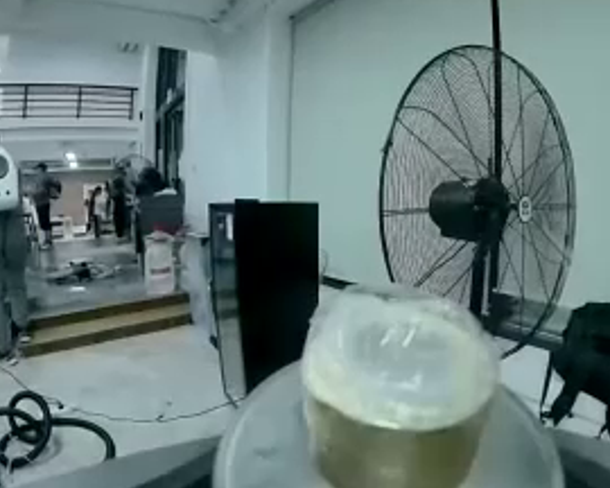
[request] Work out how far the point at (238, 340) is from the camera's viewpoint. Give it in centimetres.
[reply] About 148.1 cm.
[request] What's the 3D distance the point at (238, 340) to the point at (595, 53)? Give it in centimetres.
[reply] About 193.5 cm.
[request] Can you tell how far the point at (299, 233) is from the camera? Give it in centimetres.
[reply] About 152.0 cm.
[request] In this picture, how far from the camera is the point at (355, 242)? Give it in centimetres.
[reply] About 223.1 cm.
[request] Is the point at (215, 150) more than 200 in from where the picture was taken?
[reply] Nope.
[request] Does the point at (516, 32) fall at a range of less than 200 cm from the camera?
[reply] Yep.
